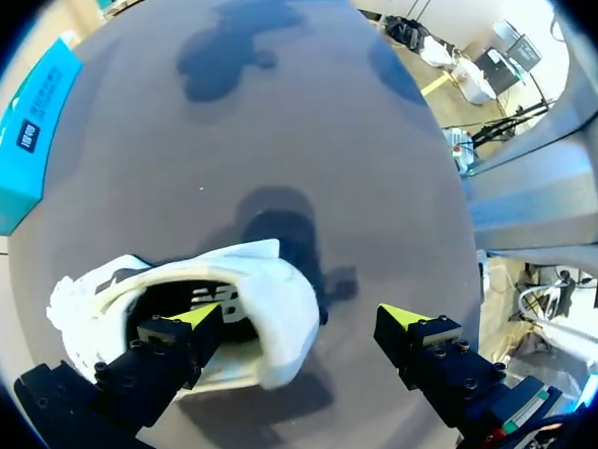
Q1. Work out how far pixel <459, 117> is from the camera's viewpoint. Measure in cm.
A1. It's 119.6 cm away.

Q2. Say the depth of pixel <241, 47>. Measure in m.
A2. It's roughly 0.213 m from the lens.

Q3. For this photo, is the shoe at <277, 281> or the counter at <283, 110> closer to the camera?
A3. the shoe

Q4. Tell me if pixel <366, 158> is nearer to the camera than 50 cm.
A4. Yes.

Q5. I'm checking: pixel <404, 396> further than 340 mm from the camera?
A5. No.

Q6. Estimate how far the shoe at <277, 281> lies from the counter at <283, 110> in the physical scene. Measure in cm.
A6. approx 18.3 cm

